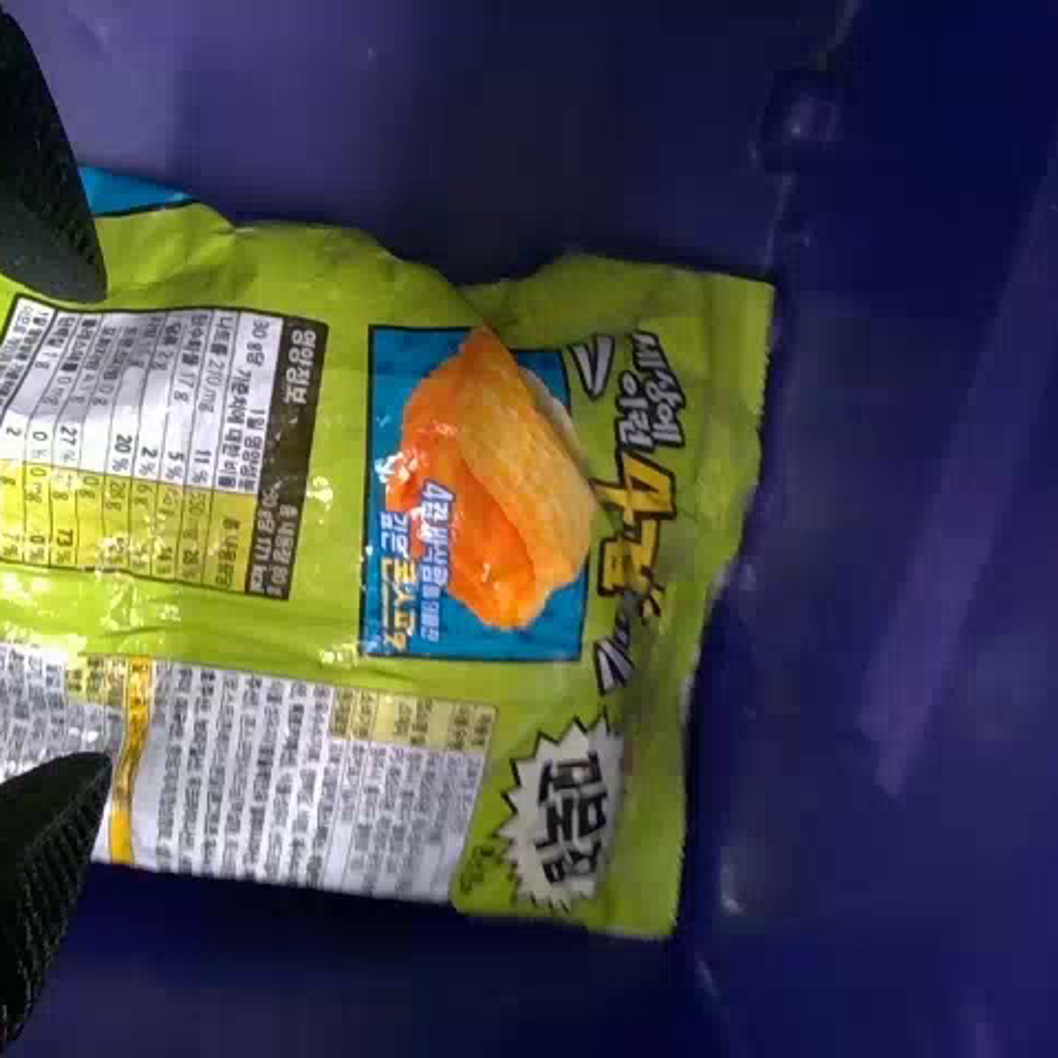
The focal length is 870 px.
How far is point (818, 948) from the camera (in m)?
0.18
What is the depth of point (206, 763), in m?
0.19
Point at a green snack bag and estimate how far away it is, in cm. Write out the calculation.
Position in the image: (327, 534)
Endpoints: (182, 869), (260, 226)
Span in the image = √((260 - 182)² + (869 - 226)²) = 648 px
Real span ≈ 14.0 cm
Depth = focal length × real span / span in the image = 870 × 14.0 / 648 = 18.8 cm
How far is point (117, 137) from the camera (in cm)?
19.9
